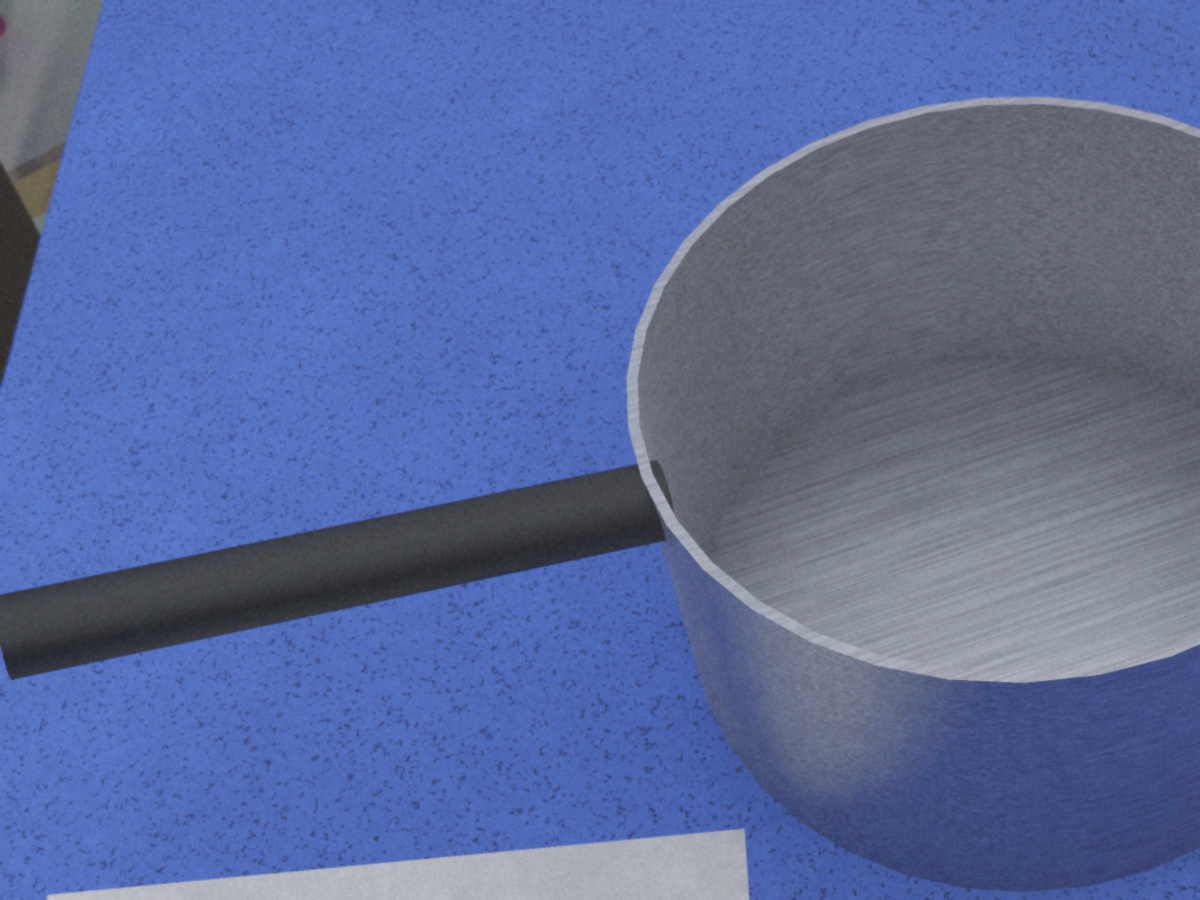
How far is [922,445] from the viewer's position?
2.192 ft

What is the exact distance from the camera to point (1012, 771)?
0.517 metres

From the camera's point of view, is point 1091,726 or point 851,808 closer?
point 1091,726

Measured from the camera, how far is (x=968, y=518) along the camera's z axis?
0.647 meters

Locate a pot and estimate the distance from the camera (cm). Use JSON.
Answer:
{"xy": [876, 485], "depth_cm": 66.1}

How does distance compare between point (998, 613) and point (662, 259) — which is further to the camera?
point (662, 259)

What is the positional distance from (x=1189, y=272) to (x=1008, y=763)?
7.29 inches

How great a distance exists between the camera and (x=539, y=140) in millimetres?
795

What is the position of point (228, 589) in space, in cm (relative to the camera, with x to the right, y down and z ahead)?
(-9.3, 3.5, 51.4)

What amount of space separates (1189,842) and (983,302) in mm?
188

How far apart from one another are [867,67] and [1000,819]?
349 millimetres

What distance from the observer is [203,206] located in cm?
80.4

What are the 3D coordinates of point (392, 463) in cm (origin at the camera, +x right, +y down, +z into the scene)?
(-7.1, 0.5, 70.6)

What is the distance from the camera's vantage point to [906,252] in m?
0.645

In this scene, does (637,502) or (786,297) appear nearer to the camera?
(637,502)

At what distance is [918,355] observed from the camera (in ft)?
2.236

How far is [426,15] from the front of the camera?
2.800 ft

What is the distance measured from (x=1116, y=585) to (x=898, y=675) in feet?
0.518
